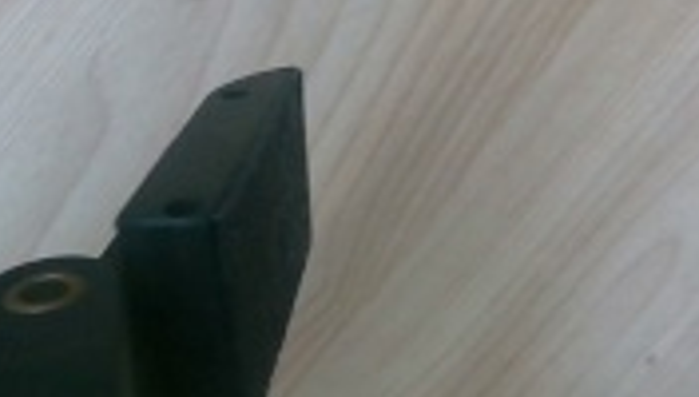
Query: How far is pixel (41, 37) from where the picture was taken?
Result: 21.0 cm.
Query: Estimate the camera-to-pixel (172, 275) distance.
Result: Estimated at 8.2 cm.
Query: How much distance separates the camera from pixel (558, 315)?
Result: Pixel (558, 315) sits about 19.5 cm away.
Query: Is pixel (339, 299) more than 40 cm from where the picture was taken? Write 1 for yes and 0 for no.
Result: 0
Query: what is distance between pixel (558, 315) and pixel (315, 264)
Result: 5.7 cm or so.
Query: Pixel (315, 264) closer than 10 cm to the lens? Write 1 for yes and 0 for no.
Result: 0
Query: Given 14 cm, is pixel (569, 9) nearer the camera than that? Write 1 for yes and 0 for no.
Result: 0
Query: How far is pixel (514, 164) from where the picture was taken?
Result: It's about 19.6 cm away.
